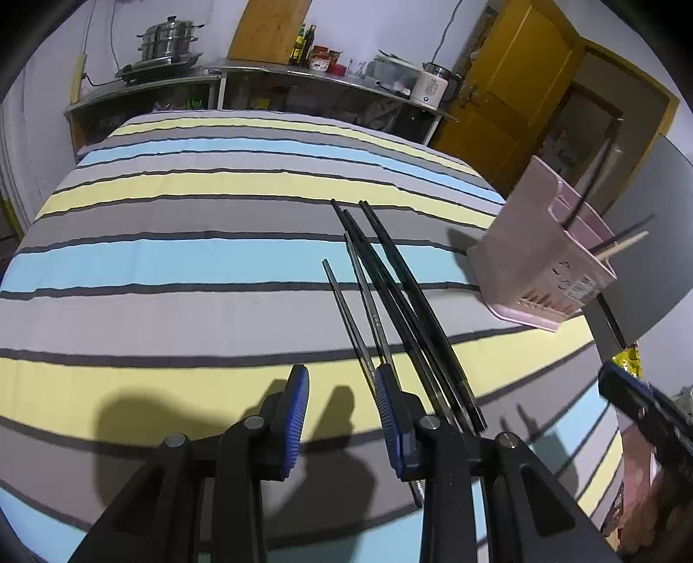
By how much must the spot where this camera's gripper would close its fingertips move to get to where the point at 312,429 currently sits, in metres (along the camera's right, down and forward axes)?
(-0.017, 0.034, 0.001)

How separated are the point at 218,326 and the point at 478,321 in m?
0.208

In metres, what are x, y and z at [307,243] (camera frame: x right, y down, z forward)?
(-0.028, -0.047, 0.208)

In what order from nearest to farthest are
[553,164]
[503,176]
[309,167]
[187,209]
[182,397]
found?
[182,397] < [187,209] < [309,167] < [503,176] < [553,164]

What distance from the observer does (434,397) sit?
0.531 feet

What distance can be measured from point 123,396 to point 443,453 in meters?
0.157

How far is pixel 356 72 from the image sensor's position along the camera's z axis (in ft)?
3.354

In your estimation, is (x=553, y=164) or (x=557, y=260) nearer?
(x=557, y=260)

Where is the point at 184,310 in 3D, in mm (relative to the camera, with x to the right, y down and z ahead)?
(-99, 5, 146)

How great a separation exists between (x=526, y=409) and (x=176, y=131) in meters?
0.535

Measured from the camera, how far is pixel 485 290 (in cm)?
24.0

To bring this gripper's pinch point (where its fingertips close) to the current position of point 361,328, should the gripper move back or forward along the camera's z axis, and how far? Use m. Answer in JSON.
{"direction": "forward", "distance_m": 0.048}

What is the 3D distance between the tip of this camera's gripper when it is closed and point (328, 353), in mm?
32

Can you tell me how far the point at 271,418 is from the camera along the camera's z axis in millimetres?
84

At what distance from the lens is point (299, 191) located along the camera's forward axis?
0.811 feet

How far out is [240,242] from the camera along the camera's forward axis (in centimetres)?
18.9

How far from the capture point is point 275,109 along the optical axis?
42.79 inches

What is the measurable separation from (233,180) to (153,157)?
0.129 meters

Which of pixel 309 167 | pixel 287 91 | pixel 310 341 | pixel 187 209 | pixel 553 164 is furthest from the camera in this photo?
pixel 553 164

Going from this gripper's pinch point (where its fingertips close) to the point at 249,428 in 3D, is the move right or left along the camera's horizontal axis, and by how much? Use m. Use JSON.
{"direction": "left", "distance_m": 0.030}

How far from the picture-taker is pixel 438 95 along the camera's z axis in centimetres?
91.1

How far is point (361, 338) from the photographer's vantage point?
173 millimetres

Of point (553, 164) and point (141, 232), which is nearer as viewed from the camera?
point (141, 232)

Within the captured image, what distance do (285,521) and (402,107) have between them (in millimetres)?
1671

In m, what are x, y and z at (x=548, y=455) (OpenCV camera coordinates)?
(0.183, 0.137, 0.154)

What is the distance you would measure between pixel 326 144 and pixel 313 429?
365mm
